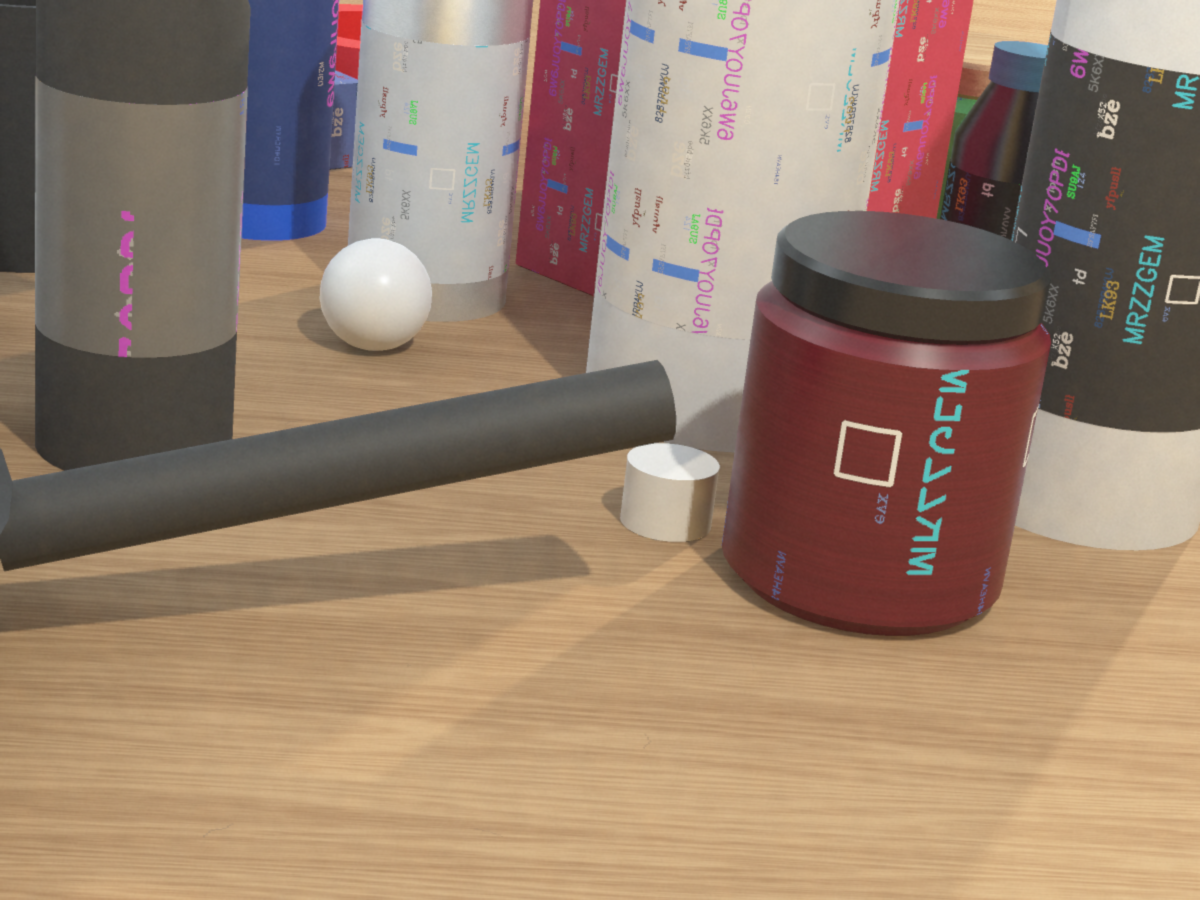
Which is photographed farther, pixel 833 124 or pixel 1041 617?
pixel 833 124

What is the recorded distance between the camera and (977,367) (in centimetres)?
55.1

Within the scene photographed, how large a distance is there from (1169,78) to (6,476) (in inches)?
13.40

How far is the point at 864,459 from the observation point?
0.559 meters

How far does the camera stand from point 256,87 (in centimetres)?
83.4

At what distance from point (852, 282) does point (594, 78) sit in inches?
11.35

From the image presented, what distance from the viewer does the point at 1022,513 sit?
0.663m

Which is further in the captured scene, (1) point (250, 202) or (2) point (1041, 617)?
(1) point (250, 202)

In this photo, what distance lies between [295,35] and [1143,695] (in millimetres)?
440

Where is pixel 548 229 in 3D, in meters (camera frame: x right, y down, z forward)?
(-0.021, -0.089, 0.845)

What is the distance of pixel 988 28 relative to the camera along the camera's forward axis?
1.497 meters

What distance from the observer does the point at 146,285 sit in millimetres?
602

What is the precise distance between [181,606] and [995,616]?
23.0cm

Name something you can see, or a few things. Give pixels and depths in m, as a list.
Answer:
- cap (669, 492): 0.620 m
- jar (886, 421): 0.554 m

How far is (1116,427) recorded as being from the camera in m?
0.641

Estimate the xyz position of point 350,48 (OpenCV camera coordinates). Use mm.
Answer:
(-118, -190, 992)

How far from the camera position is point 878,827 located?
491 millimetres

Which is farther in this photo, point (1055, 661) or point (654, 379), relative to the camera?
point (1055, 661)
